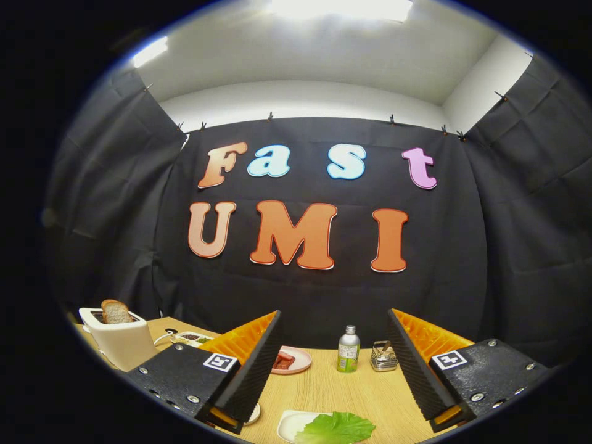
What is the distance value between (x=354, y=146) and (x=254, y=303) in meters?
1.110

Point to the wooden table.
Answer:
[331, 388]

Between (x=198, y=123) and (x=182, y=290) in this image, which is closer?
(x=182, y=290)

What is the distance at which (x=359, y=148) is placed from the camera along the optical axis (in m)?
1.092

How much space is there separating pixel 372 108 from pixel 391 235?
151.3 cm

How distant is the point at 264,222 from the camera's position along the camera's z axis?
0.956 m

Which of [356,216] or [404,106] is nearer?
[356,216]

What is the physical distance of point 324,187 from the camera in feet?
3.270

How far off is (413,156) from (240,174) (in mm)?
1055

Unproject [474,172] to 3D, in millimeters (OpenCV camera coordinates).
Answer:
(1155, -406, 919)

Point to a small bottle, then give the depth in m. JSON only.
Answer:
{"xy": [348, 349], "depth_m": 0.444}

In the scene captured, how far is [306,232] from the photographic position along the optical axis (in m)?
0.904

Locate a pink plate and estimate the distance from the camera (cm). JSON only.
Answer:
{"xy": [300, 361], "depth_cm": 52.6}

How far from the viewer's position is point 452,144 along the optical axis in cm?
103.8

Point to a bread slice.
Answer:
[116,312]

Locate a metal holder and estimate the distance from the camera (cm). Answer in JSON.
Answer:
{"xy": [383, 356], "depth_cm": 42.4}

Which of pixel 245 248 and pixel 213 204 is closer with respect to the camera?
pixel 245 248

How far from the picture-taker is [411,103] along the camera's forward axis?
158.3 centimetres

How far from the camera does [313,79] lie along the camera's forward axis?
1.792 meters

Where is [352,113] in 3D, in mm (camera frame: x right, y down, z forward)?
(446, -1122, 1521)

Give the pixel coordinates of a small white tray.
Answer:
(291, 424)

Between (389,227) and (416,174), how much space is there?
1.468 feet

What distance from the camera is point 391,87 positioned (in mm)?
1625
